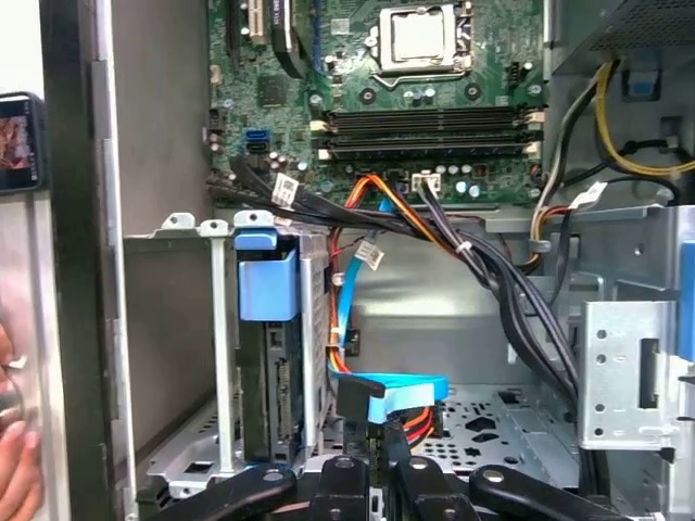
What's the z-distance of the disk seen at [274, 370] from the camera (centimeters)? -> About 19.4 cm
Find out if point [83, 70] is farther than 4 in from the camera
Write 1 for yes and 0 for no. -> 1
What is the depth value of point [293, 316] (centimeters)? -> About 19.4 cm
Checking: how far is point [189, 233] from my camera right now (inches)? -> About 7.7 in
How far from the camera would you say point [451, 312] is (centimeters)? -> About 33.6 cm
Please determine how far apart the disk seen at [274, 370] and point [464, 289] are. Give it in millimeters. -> About 189 mm
